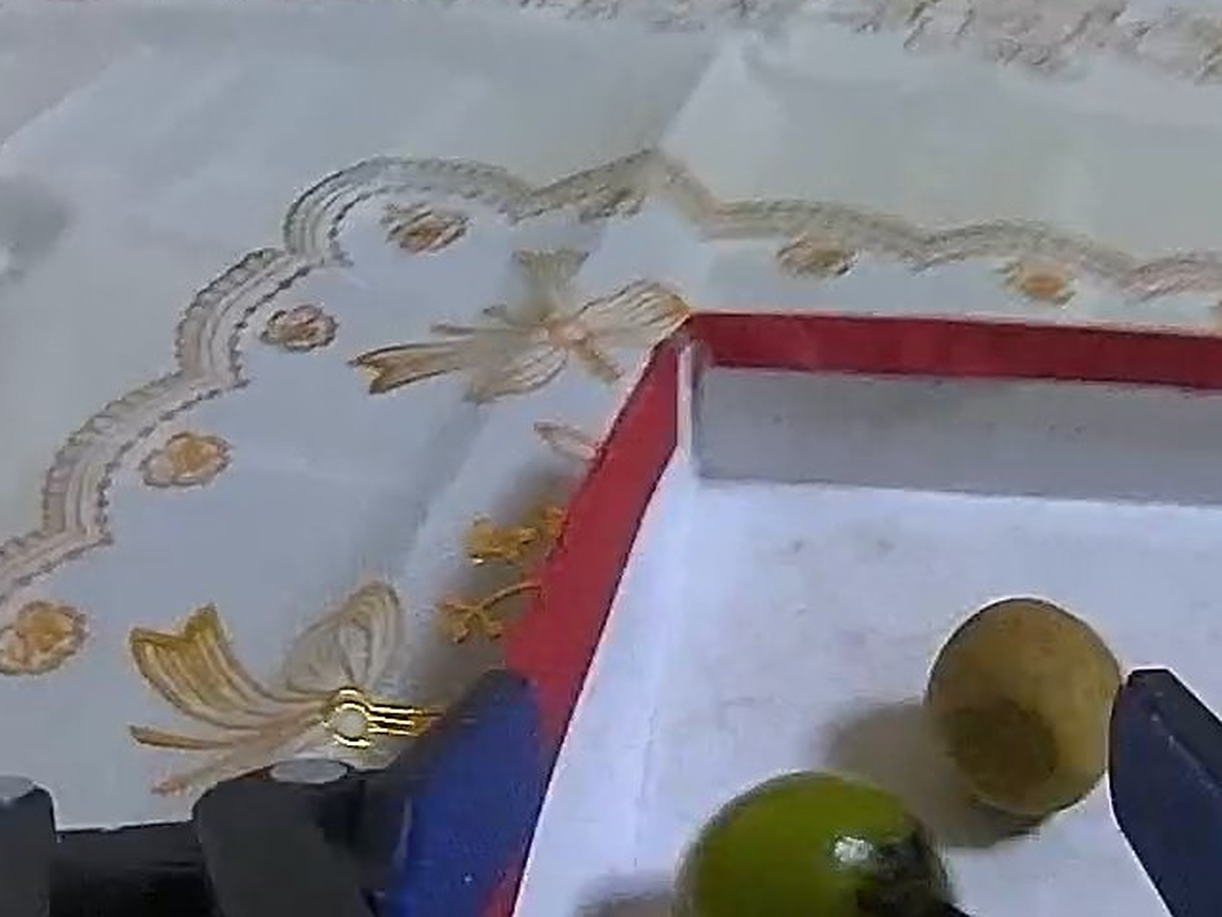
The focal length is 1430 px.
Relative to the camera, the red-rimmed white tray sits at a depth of 22.6 cm.
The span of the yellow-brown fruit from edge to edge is 2.8 cm.
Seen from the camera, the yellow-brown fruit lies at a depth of 19.4 cm.
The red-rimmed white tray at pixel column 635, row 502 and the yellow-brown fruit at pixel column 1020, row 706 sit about 7.1 cm from each other.
